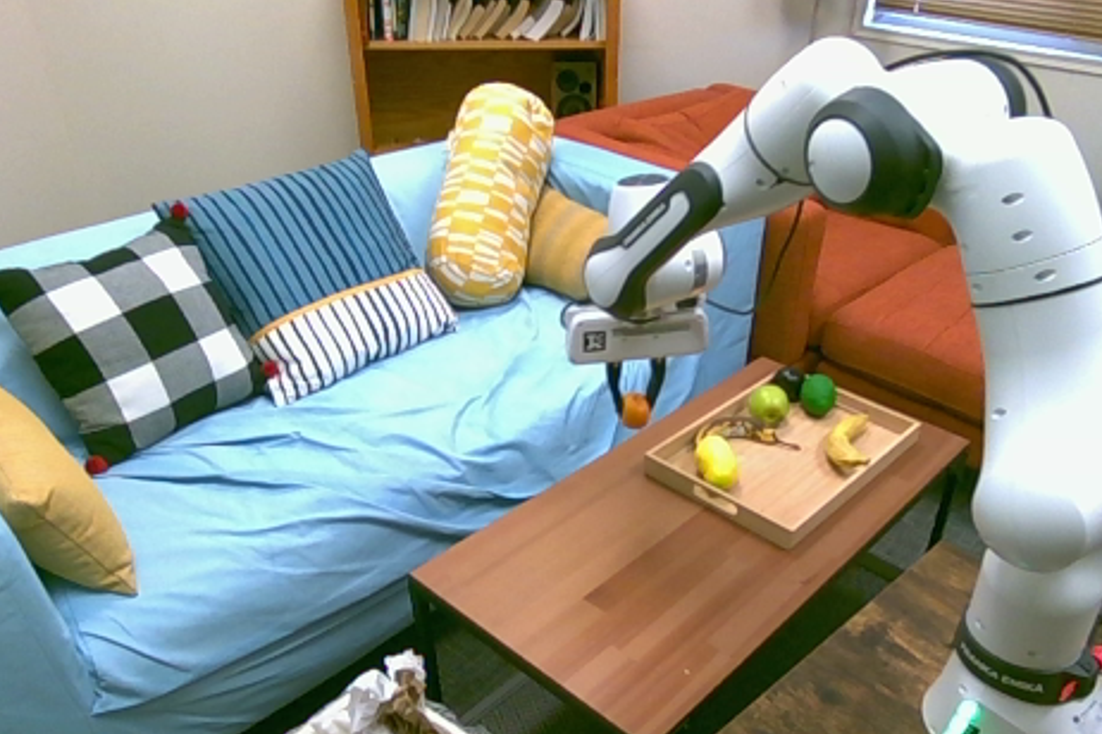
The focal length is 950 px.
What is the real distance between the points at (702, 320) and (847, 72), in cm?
47.7
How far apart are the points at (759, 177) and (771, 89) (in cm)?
8.3
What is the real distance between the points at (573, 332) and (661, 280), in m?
0.204
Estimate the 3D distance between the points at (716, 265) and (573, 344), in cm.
23.5
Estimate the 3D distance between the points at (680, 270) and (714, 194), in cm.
16.7
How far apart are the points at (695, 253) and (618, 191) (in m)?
0.131
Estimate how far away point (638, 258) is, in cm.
105.9
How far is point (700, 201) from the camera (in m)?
0.971
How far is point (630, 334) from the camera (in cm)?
129.7
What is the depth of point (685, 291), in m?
1.144
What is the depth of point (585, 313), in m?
1.276
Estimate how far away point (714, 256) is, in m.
1.144
